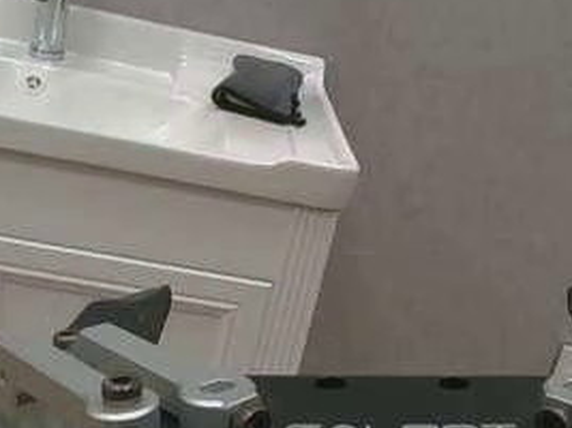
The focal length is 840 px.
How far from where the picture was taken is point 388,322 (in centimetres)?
143.6

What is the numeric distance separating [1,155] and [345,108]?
23.80 inches

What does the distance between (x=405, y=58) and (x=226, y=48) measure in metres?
0.279

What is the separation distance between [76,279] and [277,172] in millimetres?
239

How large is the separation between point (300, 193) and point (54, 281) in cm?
27.1

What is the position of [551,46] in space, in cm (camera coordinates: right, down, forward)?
(41.9, -26.5, 127.2)

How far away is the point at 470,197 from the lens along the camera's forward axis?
4.462 feet

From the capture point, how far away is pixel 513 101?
51.28 inches

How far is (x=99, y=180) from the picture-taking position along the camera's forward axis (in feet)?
2.759

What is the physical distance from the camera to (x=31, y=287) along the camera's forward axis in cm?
88.6

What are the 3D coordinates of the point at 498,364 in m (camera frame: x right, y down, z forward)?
(0.371, 0.261, 1.474)

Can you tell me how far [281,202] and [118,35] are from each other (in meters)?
0.491

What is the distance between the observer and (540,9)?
4.098 feet

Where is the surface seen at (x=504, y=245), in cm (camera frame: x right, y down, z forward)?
(36.6, 5.0, 139.4)

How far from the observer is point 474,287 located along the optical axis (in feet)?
4.660

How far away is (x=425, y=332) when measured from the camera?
144.7 centimetres

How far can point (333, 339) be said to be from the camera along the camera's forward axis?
144.1cm
